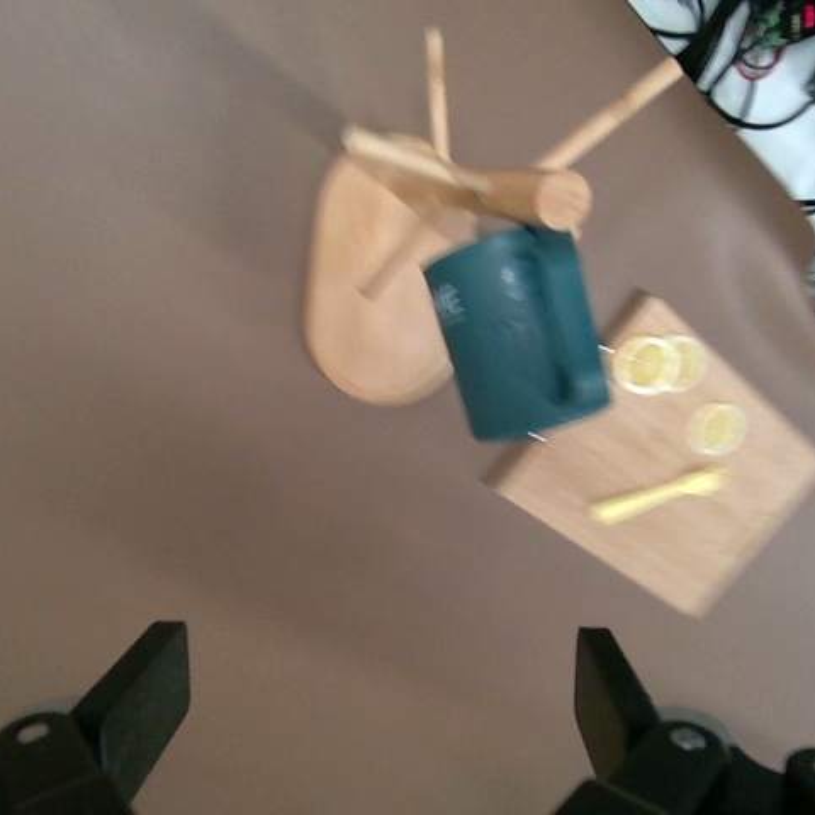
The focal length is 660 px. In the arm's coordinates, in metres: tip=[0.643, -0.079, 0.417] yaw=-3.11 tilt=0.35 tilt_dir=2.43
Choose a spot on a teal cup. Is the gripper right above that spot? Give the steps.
Teal cup: at (511, 301)
Spot straight below the gripper: (277, 336)
Gap right in the image ≈ 0.097 m
Gap up in the image ≈ 0.063 m
Image right, in the arm's axes = (cos(yaw), sin(yaw)) = (cos(-3.11), sin(-3.11)) = (-1.000, -0.032)
Image up, in the arm's axes = (-sin(yaw), cos(yaw)) = (0.032, -1.000)
Move = gap right × image right + gap up × image up = 0.097 × (-1.000, -0.032) + 0.063 × (0.032, -1.000) = (-0.095, -0.066) m
Target = tip + move = (0.643, -0.079) + (-0.095, -0.066) = (0.548, -0.145) m
Length of the move = √((-0.095)² + (-0.066)²) = 0.116 m
Lined up (within 0.02 m)? 0.116 ≥ 0.02, so no
